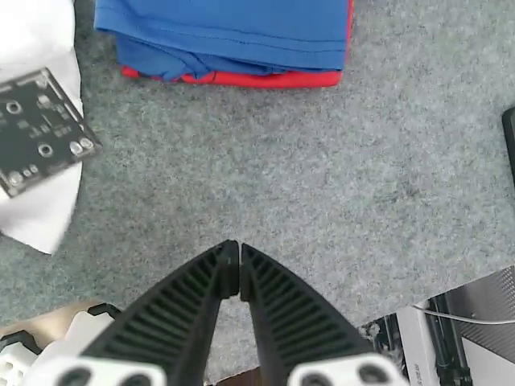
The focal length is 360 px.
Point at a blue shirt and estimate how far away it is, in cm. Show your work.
Pixel: (225, 25)
Edges: (117, 44), (348, 44)
Size in the image = 348 - 117 = 231 px
True size ≈ 14.5 cm
Distance from the camera = focal length · true size / size in the image = 360 · 14.5 / 231 = 22.6 cm
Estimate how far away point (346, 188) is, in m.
0.30
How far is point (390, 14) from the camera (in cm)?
29.1
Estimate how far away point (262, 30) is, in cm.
22.6
